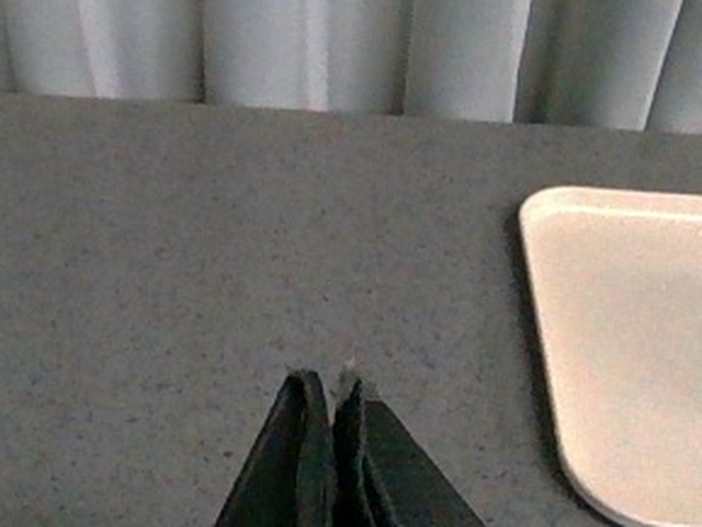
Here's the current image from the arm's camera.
The point at (x=557, y=35) is at a depth of 62.4 centimeters.
The point at (x=564, y=236) appears at a camera distance of 52.8 centimeters.
From the viewpoint of this photo, the point at (x=661, y=421) is 42.4 centimeters away.
